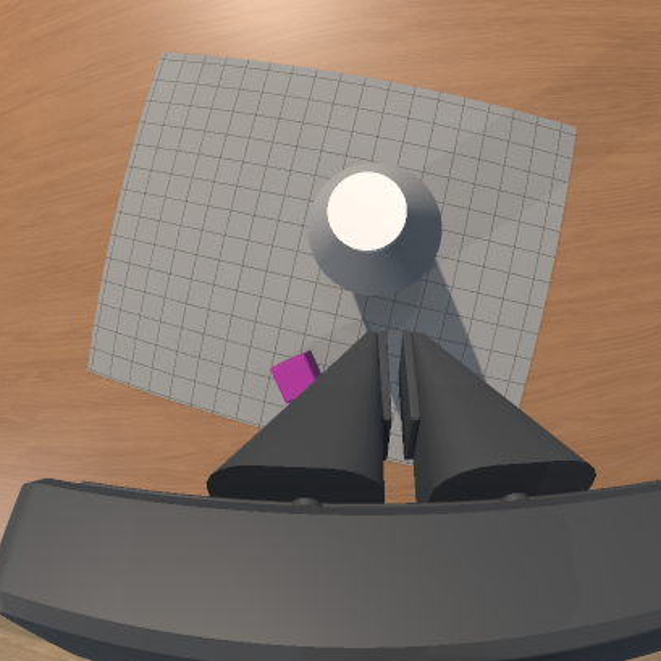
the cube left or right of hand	left
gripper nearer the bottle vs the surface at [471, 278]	bottle
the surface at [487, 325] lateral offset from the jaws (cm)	right 8.9
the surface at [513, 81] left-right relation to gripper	right
